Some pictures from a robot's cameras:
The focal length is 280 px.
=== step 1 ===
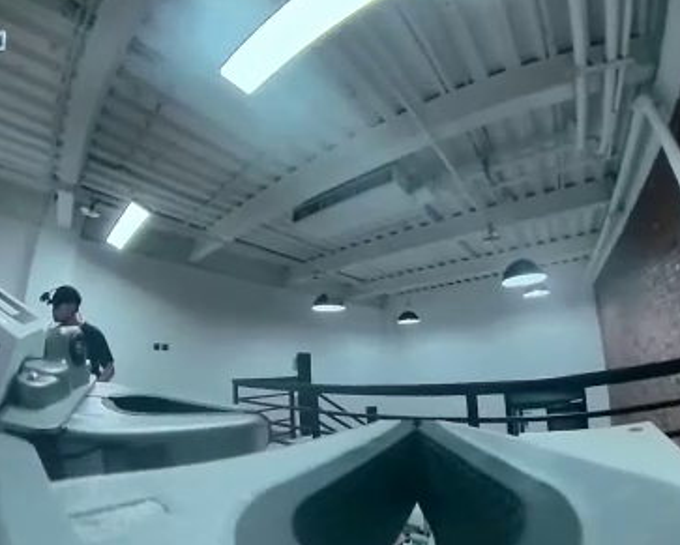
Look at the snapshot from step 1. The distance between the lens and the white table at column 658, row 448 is 0.44 m.
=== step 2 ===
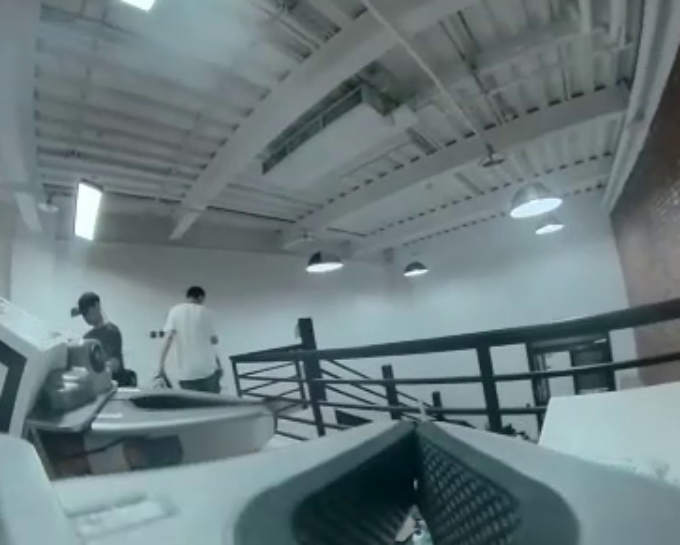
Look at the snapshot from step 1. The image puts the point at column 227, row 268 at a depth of 4.87 m.
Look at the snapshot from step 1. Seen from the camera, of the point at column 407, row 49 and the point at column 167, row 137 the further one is the point at column 167, row 137.
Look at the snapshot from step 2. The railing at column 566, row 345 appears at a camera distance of 4.89 m.
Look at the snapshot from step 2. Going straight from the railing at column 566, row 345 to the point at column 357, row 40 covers 6.73 m.
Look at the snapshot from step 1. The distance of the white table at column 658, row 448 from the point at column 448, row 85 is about 2.33 m.
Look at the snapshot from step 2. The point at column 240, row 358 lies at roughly 3.08 m from the camera.
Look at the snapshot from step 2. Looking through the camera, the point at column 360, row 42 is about 1.43 m away.
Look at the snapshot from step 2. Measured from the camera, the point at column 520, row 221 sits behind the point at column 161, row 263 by 1.21 m.
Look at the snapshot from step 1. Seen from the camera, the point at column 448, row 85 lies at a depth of 1.71 m.
